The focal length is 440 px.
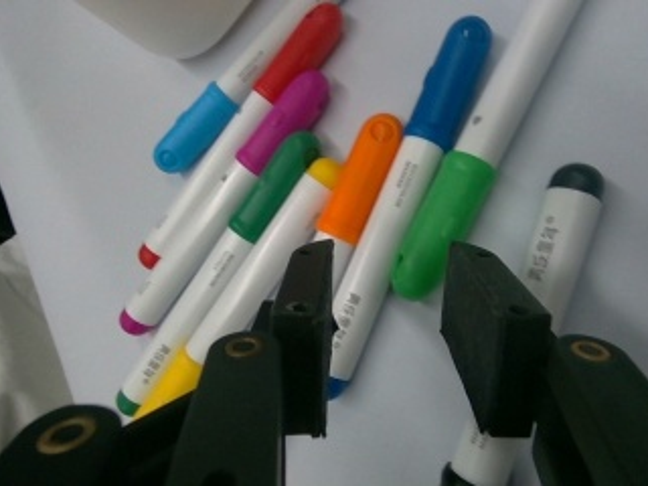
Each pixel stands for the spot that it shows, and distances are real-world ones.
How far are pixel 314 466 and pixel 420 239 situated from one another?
0.08 m

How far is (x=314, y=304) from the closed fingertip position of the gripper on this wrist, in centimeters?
3.9

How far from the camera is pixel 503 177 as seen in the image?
0.14m

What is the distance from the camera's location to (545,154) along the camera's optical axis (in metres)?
0.13

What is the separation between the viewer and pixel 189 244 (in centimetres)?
18.7

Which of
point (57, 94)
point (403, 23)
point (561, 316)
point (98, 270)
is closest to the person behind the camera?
point (561, 316)

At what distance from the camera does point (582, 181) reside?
0.384 feet

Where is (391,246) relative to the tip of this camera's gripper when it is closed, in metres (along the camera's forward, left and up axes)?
(0.031, -0.008, 0.006)

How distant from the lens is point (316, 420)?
0.08m

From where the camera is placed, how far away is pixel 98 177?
0.25 metres

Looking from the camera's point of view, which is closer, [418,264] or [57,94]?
[418,264]

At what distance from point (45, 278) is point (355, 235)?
197 mm

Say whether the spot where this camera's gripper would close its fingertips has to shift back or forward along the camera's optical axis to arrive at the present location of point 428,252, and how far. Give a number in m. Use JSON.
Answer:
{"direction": "forward", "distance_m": 0.023}

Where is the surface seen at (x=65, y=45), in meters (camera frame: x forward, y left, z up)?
(0.307, 0.175, 0.135)

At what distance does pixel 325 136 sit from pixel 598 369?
139 millimetres

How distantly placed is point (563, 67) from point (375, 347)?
0.361ft

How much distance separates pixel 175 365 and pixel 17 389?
199 mm

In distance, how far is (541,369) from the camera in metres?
0.07

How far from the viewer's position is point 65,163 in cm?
27.1

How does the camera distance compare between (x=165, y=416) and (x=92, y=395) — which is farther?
(x=92, y=395)

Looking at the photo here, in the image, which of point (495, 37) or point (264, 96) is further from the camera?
point (264, 96)

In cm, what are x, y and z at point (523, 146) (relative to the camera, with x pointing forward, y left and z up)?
(13.9, -6.5, 3.1)

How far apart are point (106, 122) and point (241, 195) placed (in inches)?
5.19

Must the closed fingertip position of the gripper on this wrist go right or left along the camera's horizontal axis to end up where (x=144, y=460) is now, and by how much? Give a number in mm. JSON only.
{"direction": "left", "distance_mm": 39}

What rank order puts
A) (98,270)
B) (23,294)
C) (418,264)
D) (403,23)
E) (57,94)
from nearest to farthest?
(418,264)
(403,23)
(98,270)
(57,94)
(23,294)

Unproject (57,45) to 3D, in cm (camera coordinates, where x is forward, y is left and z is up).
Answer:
(31.2, 18.4, 13.7)

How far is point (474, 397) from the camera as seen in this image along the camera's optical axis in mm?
80
